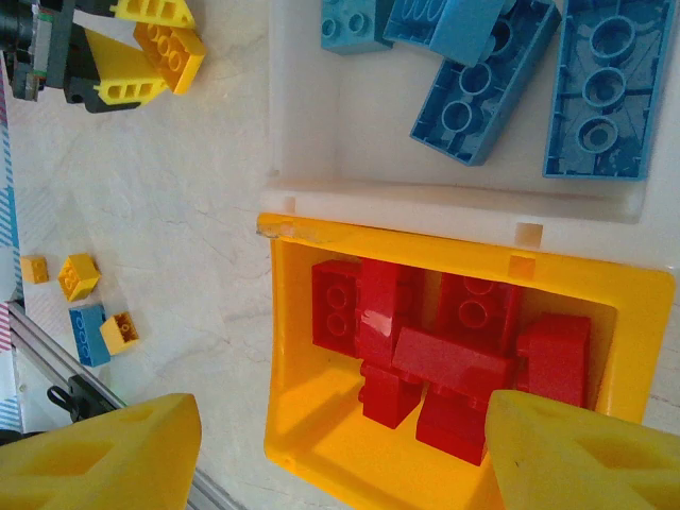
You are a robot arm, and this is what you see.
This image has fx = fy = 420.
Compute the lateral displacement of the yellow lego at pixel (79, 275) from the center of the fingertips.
Left by 10.4 in

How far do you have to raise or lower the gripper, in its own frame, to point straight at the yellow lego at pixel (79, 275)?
Down by 5.2 in

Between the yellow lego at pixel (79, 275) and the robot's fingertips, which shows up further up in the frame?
The yellow lego at pixel (79, 275)

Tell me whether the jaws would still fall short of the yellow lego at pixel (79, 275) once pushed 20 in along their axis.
No

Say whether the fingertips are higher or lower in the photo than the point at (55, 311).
Lower

